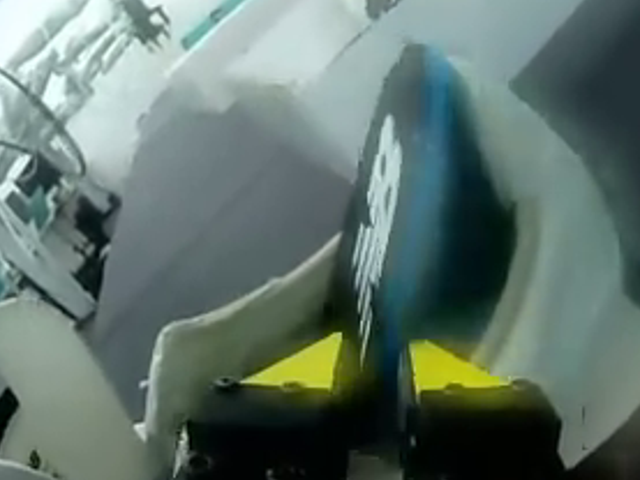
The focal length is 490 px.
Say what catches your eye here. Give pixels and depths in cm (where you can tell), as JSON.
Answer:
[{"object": "white shoe", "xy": [578, 294], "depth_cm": 11.8}, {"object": "dark insole", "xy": [403, 206]}]

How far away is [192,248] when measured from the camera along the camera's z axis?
54.5cm

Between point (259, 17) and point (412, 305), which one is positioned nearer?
point (412, 305)

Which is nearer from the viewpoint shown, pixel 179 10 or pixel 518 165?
pixel 518 165

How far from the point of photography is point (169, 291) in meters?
0.51

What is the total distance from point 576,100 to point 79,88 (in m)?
3.52

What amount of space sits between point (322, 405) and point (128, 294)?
23.22 inches

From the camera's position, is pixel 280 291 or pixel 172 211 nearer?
pixel 280 291

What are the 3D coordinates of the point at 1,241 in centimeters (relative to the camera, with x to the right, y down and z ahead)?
(-140.3, 6.5, 181.6)

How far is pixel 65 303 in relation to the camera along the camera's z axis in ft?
6.67

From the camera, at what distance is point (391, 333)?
0.11 meters

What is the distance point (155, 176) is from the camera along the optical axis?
3.366 feet

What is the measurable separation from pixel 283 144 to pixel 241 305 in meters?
0.43

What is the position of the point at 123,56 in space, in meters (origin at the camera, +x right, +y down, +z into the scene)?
(-1.694, -1.462, 3.657)

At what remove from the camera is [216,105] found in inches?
38.43

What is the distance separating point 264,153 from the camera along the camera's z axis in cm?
58.2

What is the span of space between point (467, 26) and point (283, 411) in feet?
0.92

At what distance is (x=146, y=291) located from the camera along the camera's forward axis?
1.856 feet
